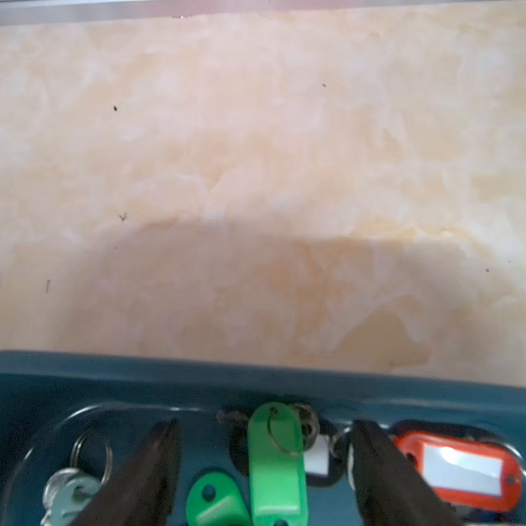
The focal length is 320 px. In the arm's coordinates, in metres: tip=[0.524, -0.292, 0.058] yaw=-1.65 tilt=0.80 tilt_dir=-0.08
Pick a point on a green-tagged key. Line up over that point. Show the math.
Green-tagged key: at (275, 433)
Going straight down, the gripper lands at: (263, 420)
Error right in the picture: about 0.005 m
Error up in the picture: about -0.005 m
Picture right, in the arm's axes = (cos(yaw), sin(yaw)) = (cos(-1.65), sin(-1.65)) = (-0.079, -0.997)
Picture up, in the arm's axes = (-sin(yaw), cos(yaw)) = (0.997, -0.079)
Move = error right * picture right + error up * picture up = 0.005 * (-0.079, -0.997) + (-0.005) * (0.997, -0.079) = (-0.005, -0.005) m
Target = tip + move = (0.524, -0.292) + (-0.005, -0.005) = (0.519, -0.297) m
Distance to move = sqrt((-0.005)^2 + (-0.005)^2) = 0.007 m
Lined up before the move (within 0.02 m)? 0.007 < 0.02, so yes
